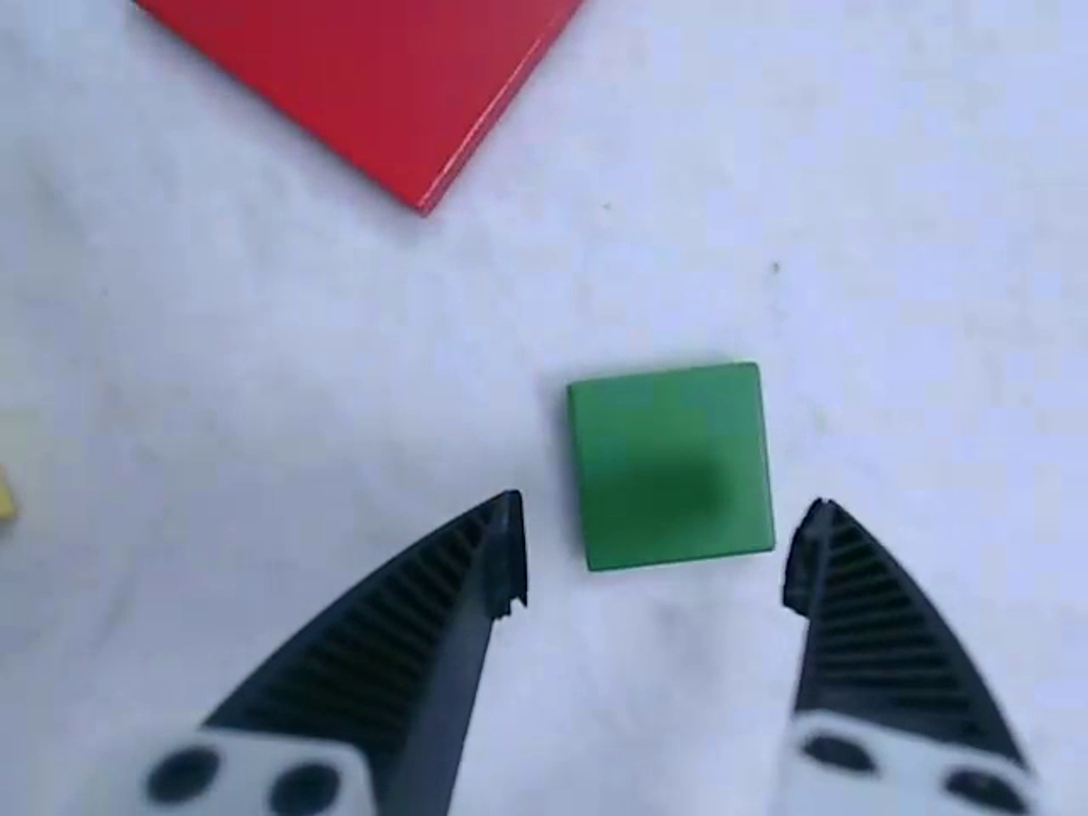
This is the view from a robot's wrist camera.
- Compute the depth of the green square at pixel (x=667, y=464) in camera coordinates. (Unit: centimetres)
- 13.9cm
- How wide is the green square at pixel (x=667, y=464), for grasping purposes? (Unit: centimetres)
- 3.5cm
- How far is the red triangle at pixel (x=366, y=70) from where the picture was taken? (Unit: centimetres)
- 13.5cm
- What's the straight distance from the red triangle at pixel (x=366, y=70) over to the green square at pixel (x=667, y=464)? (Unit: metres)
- 0.088m
